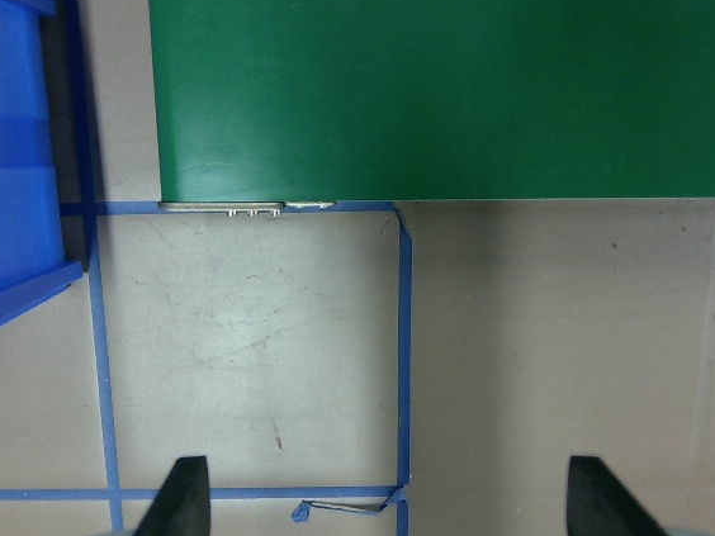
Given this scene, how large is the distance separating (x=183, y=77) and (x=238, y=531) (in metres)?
0.368

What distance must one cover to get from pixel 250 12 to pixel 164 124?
0.082 m

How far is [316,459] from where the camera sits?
0.481 meters

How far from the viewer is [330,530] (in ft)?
1.634

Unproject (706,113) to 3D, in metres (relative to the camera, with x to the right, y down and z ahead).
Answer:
(0.209, -0.093, 0.352)

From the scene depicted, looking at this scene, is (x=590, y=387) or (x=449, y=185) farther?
(x=590, y=387)

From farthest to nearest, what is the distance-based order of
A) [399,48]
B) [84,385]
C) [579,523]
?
[84,385]
[399,48]
[579,523]

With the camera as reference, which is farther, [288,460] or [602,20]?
[288,460]

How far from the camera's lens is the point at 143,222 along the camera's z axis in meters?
0.427

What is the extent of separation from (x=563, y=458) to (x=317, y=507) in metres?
0.207

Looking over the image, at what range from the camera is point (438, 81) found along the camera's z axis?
343 mm

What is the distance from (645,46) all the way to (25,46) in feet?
1.274

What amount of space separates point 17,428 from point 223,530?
18.6cm

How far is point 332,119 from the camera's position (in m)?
0.346

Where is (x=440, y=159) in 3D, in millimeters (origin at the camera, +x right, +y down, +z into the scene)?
(50, -66, 354)

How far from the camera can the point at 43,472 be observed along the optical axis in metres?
0.475

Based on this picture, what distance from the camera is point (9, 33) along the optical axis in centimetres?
36.5

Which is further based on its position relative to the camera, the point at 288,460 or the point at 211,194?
the point at 288,460

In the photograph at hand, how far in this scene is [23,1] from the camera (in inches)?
14.37

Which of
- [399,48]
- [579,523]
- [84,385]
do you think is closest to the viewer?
[579,523]

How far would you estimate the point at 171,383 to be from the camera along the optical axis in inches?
18.09

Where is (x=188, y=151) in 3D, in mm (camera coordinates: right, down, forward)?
(-101, -69, 347)

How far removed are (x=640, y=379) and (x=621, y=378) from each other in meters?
0.016
